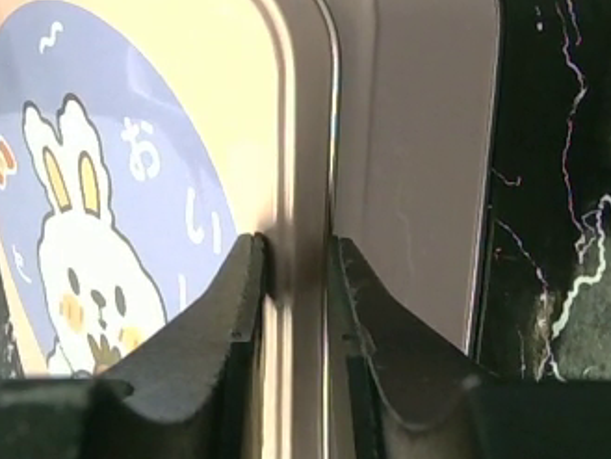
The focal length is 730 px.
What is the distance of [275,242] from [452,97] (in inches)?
2.10

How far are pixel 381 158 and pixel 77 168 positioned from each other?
10.2cm

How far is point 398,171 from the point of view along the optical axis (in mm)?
156

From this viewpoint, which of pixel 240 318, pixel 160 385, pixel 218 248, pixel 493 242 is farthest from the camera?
pixel 493 242

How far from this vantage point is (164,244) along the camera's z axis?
18.2 cm

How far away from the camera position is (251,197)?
0.482ft

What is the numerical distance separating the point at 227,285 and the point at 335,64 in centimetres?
4.8

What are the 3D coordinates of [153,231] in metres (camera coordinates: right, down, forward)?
(-0.038, 0.000, 0.185)

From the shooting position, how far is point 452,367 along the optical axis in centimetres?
8.4

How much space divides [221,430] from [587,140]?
0.124 metres

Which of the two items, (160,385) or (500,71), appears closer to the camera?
(160,385)

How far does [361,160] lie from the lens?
5.79 inches

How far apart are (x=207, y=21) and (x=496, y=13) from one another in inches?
2.71

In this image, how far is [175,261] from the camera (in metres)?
0.180

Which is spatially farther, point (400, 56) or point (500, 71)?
point (500, 71)

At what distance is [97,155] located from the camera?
199mm

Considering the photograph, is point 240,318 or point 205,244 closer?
point 240,318

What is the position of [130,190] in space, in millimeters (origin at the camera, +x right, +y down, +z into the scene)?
(-45, -10, 189)

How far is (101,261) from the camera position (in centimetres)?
21.5

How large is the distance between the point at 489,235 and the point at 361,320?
0.319ft

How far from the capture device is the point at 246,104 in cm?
14.1

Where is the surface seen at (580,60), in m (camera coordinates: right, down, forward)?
(0.062, -0.038, 0.159)

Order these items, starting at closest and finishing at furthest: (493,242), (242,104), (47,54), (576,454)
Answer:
(576,454) < (242,104) < (493,242) < (47,54)
